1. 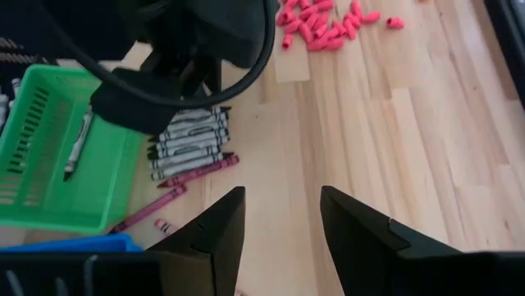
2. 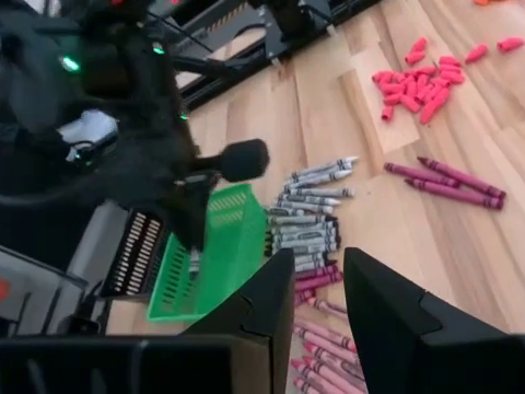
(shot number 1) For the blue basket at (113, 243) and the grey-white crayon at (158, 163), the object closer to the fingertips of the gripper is the blue basket.
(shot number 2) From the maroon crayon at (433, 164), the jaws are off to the left as seen in the photo.
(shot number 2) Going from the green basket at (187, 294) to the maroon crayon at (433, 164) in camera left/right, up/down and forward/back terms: 0.262 metres right, 0.146 metres up and 0.067 metres back.
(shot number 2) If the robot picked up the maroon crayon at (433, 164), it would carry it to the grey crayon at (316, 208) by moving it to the left in the frame.
